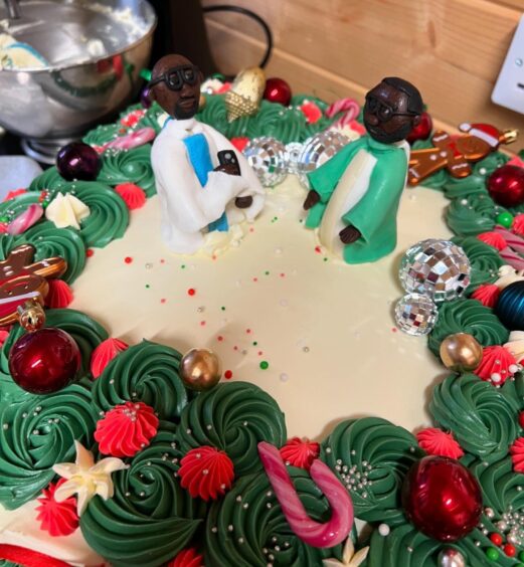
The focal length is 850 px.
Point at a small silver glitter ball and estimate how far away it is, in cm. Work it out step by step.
Location: (435, 269)
Edge pixels: (400, 264), (469, 274)
Size in pixels = √((469 - 400)² + (274 - 264)²) = 70 px
Physical size ≈ 3.1 cm
Distance from the camera = focal length × physical size / size in pixels = 850 × 3.1 / 70 = 37.6 cm
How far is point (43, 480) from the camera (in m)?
0.332
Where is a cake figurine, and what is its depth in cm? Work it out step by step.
Location: (197, 167)
Edge pixels: (167, 56), (217, 247)
Size in pixels = √((217 - 167)² + (247 - 56)²) = 197 px
Physical size ≈ 9.1 cm
Distance from the camera = focal length × physical size / size in pixels = 850 × 9.1 / 197 = 39.3 cm
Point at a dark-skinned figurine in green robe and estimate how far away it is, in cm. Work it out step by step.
Location: (366, 178)
Edge pixels: (338, 256), (402, 79)
Size in pixels = √((402 - 338)² + (256 - 79)²) = 188 px
Physical size ≈ 8.6 cm
Distance from the camera = focal length × physical size / size in pixels = 850 × 8.6 / 188 = 38.9 cm
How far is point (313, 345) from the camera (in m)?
0.373
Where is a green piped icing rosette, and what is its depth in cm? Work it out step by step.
Location: (264, 526)
Edge pixels: (205, 534), (329, 516)
Size in pixels = √((329 - 205)² + (534 - 516)²) = 125 px
Physical size ≈ 4.7 cm
Distance from the camera = focal length × physical size / size in pixels = 850 × 4.7 / 125 = 32.0 cm
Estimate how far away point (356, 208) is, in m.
0.390
